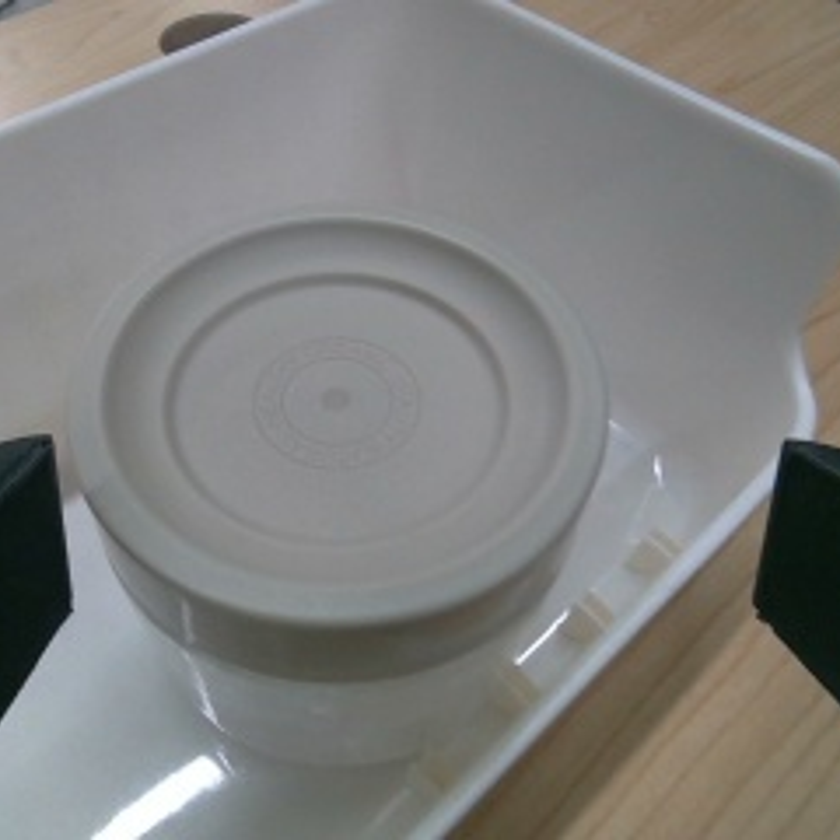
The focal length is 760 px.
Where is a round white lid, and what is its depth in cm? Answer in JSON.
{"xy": [337, 386], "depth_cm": 11.8}
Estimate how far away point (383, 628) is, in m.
0.09
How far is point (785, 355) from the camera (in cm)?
16.2
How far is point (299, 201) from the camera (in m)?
0.21
